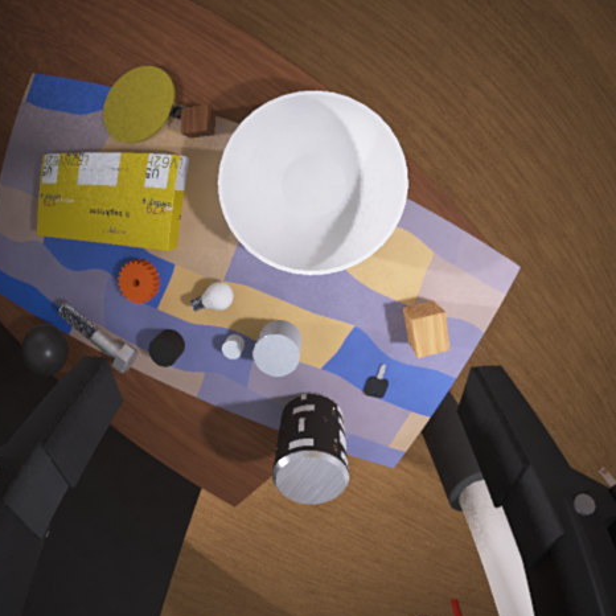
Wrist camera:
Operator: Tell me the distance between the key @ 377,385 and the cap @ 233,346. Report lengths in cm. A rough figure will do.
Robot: 17 cm
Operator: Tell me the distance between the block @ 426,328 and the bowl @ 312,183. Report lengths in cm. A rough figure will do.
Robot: 18 cm
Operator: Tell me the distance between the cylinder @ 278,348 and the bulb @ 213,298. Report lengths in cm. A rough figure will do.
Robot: 8 cm
